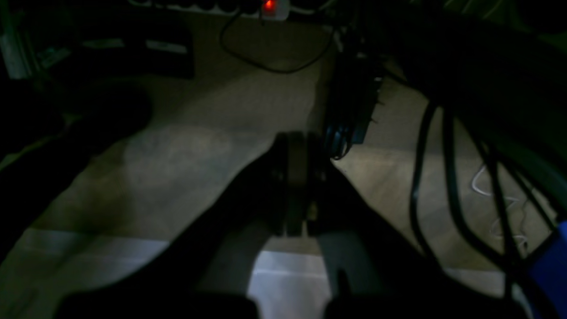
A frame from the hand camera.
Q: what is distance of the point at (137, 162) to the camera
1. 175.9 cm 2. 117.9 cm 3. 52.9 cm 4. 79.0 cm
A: 4. 79.0 cm
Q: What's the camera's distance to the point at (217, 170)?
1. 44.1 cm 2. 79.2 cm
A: 2. 79.2 cm
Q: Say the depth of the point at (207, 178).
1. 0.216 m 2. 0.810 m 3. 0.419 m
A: 2. 0.810 m
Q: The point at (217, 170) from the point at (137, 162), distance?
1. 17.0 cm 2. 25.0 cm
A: 2. 25.0 cm
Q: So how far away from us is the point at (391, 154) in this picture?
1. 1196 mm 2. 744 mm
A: 2. 744 mm
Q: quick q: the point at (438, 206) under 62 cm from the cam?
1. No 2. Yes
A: 1. No
